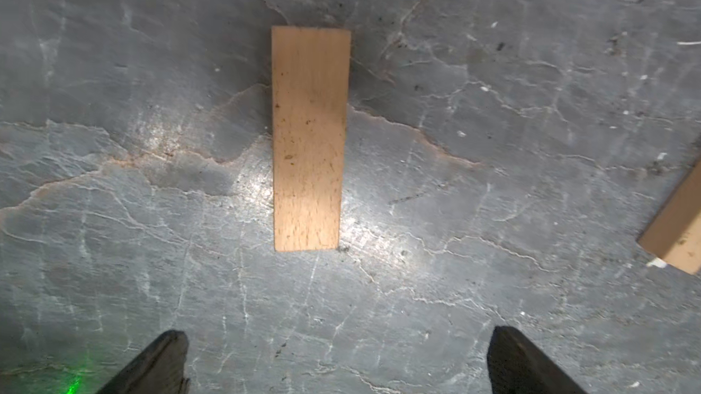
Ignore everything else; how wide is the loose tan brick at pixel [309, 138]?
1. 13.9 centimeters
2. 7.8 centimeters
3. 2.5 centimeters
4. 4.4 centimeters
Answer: 3.
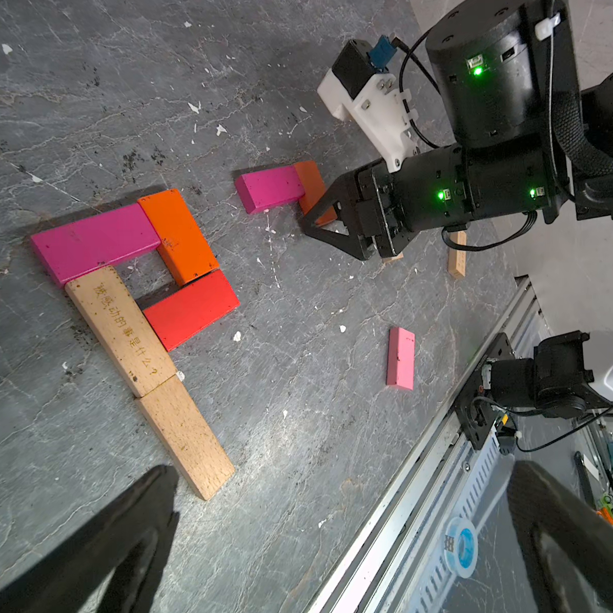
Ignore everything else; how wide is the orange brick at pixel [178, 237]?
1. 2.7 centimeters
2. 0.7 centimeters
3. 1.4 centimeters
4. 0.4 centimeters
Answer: 1.
